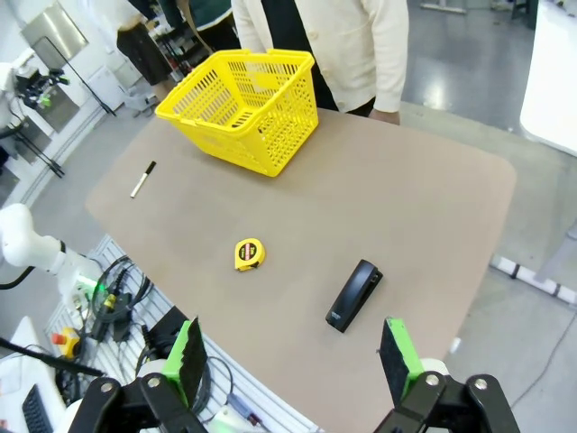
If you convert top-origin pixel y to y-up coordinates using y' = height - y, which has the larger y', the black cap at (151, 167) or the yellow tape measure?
the black cap

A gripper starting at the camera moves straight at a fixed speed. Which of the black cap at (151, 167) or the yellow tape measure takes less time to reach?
the yellow tape measure

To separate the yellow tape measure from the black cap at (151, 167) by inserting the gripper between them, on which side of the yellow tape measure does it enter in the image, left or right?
left

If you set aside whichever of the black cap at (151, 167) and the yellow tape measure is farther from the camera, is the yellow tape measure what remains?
yes

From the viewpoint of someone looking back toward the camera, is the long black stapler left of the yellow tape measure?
yes

